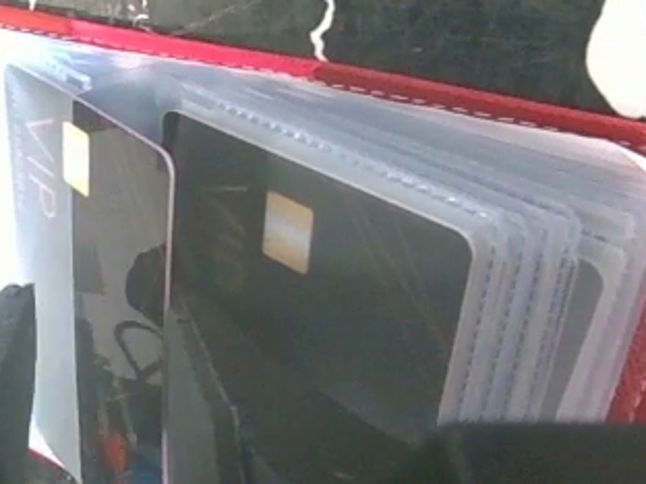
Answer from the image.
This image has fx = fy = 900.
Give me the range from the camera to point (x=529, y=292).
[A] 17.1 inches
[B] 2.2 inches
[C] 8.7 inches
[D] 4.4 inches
D
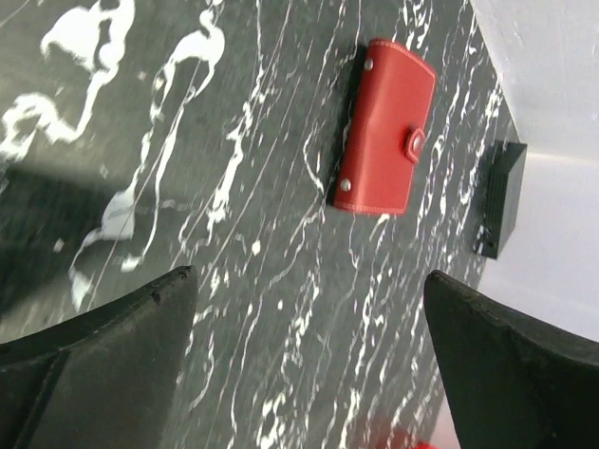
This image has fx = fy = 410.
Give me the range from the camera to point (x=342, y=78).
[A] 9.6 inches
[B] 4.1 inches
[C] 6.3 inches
A
